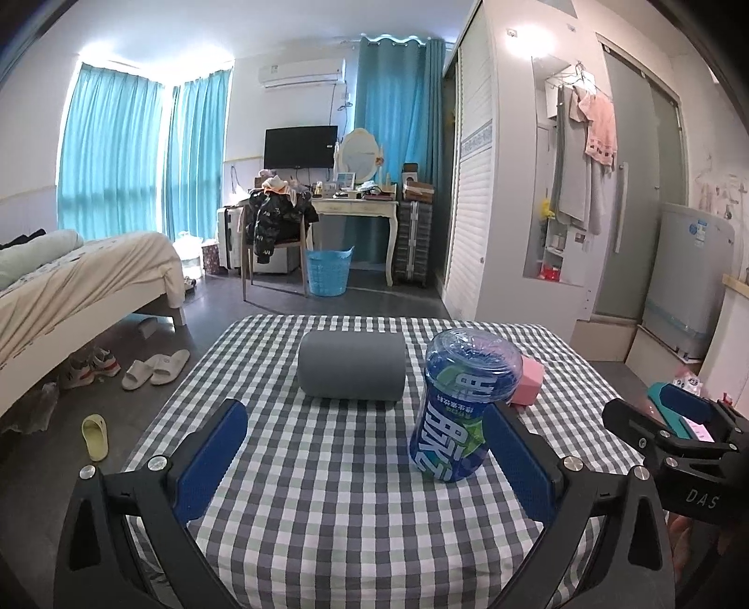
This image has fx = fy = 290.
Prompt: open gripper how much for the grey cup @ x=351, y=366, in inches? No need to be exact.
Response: 3 inches

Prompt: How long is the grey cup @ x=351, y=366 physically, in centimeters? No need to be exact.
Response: 10 centimeters

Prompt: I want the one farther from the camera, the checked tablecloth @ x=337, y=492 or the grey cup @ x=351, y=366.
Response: The grey cup

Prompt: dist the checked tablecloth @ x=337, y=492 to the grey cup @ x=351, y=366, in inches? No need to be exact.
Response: 5 inches

